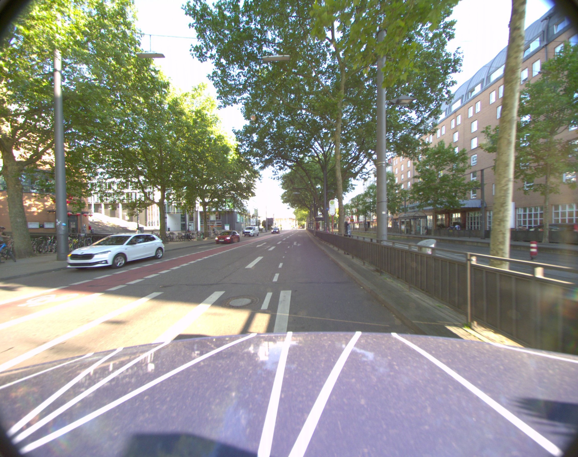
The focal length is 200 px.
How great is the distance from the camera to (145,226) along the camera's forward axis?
61869 millimetres

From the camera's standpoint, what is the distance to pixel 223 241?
21.7 metres

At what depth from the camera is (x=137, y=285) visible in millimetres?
6346

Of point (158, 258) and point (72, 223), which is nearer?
point (158, 258)

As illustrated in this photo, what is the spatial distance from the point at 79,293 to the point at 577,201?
1554 inches

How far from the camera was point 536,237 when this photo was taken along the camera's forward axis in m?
14.4

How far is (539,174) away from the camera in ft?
47.3

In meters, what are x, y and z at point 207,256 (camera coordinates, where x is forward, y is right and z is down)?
(12.42, -5.08, 1.59)

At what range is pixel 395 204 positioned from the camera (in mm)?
35087

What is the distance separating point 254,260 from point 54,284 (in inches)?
281

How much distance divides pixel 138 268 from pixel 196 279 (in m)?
4.26

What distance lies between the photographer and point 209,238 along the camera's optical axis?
95.5ft

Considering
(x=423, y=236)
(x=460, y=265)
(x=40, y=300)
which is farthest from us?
(x=423, y=236)

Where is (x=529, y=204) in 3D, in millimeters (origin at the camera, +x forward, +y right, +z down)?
(25631, 30235, -3298)

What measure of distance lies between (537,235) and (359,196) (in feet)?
146

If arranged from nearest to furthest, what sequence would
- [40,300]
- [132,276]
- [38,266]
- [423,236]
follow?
[40,300]
[132,276]
[38,266]
[423,236]

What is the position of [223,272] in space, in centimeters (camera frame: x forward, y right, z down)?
(788, -260, 162)

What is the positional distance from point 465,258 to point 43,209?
156 feet

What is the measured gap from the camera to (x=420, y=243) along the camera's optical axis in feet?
63.1

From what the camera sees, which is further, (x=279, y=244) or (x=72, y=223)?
(x=72, y=223)

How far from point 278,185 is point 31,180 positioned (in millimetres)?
20631

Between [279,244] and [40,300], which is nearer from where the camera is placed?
[40,300]

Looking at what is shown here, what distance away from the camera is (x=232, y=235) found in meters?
22.7
